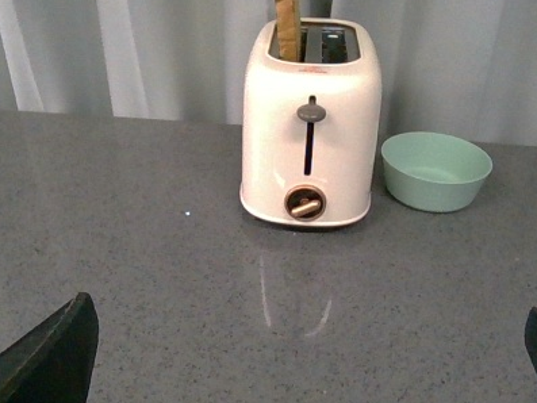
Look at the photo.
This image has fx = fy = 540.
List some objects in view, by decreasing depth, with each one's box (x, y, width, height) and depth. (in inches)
mint green bowl: [381, 131, 111, 81]; 25.9 in
cream toaster: [241, 18, 140, 209]; 18.8 in

